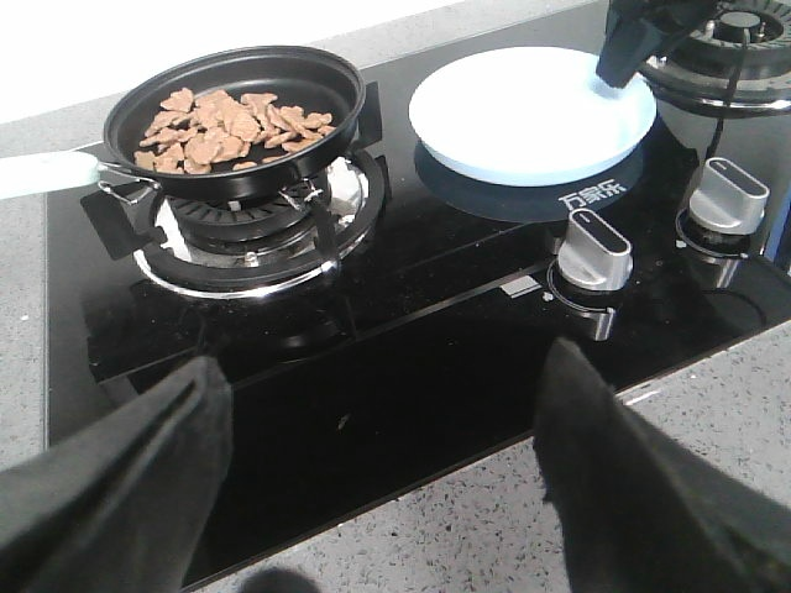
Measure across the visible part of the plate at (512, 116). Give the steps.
Real size ≈ 18.0 cm
Edges: (409, 116), (654, 116)
Apparent size = 654 - 409 = 245 px
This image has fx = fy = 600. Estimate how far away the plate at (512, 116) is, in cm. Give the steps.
Depth = focal length · real size / apparent size = 600 · 18.0 / 245 = 44.1 cm
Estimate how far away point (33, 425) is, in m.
0.334
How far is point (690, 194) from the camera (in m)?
0.407
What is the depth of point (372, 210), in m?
0.417
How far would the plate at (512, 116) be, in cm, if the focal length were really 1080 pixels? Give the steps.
Depth = focal length · real size / apparent size = 1080 · 18.0 / 245 = 79.3 cm
